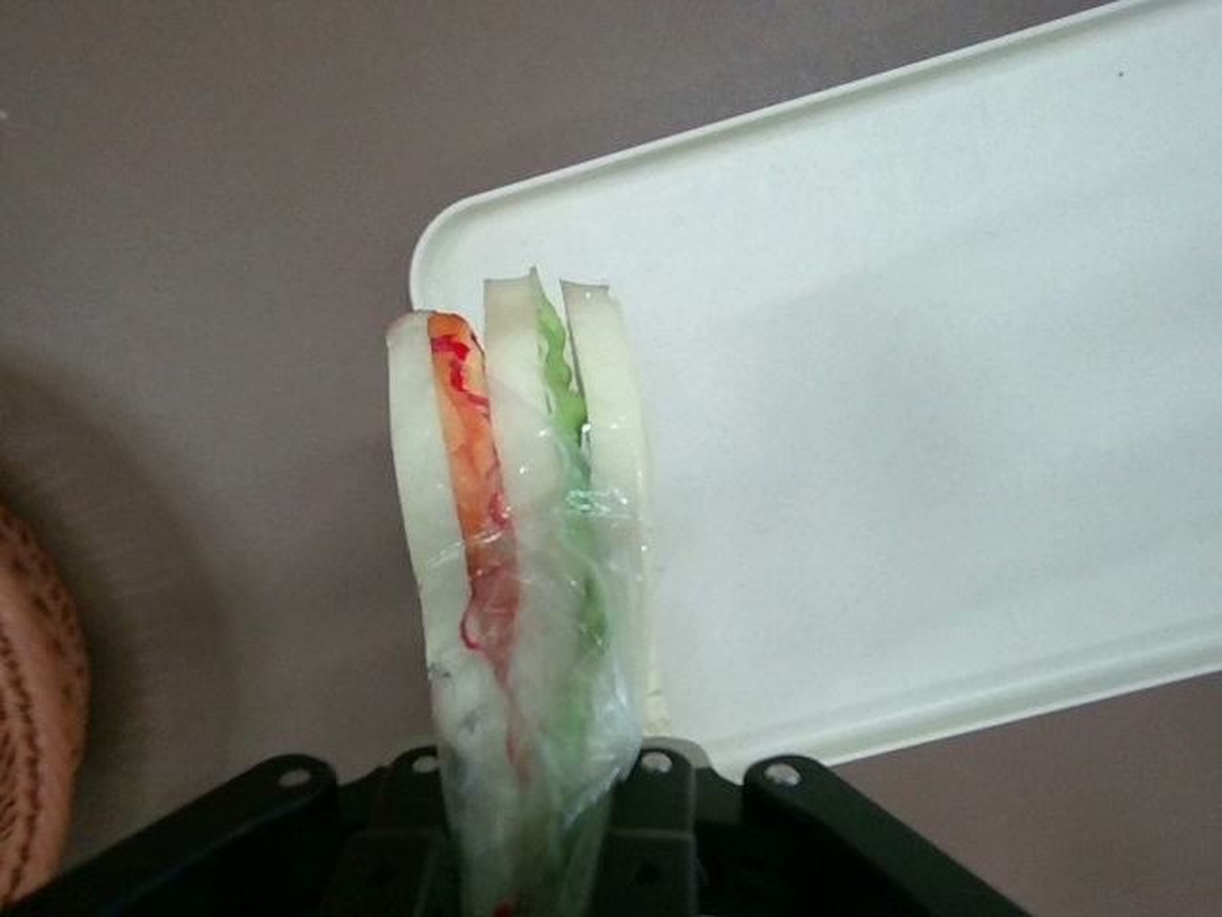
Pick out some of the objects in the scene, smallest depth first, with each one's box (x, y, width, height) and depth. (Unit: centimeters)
- brown woven basket: [0, 506, 90, 401]; 26.9 cm
- white rectangular tray: [411, 0, 811, 772]; 29.8 cm

